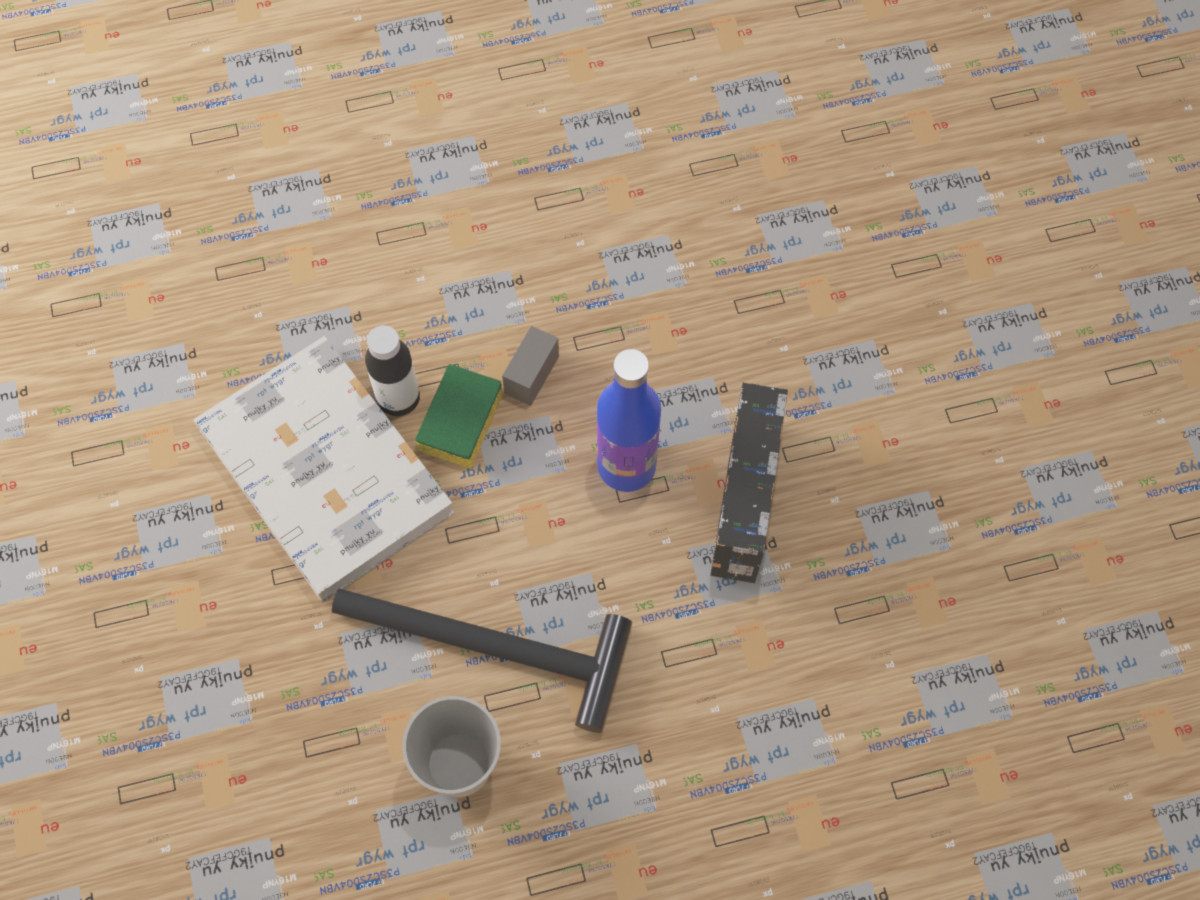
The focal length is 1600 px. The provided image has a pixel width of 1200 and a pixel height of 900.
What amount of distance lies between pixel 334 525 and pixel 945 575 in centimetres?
60.2

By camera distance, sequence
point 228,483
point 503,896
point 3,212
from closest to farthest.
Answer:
point 503,896, point 228,483, point 3,212

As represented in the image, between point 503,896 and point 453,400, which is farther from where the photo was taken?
point 453,400

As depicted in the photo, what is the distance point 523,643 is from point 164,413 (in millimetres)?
451

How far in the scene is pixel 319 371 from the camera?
1.63m

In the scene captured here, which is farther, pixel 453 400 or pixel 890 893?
pixel 453 400

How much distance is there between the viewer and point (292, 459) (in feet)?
5.22

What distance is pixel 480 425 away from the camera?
1603mm

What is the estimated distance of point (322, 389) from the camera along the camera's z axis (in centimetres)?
162.0

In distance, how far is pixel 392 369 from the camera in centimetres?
154.8

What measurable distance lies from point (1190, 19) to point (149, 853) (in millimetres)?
1438

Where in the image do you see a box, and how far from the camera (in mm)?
(749, 483), 1511 mm

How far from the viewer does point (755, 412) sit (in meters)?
1.54

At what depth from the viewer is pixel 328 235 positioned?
172.2 cm

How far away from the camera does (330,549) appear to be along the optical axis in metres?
1.55

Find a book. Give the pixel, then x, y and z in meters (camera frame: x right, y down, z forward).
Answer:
[324, 468], at (-0.273, 0.018, 1.587)

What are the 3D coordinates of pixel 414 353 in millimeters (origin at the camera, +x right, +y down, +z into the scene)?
(-193, -101, 1667)

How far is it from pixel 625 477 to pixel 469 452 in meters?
0.16

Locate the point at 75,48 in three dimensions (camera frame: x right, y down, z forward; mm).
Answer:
(-595, -456, 1816)
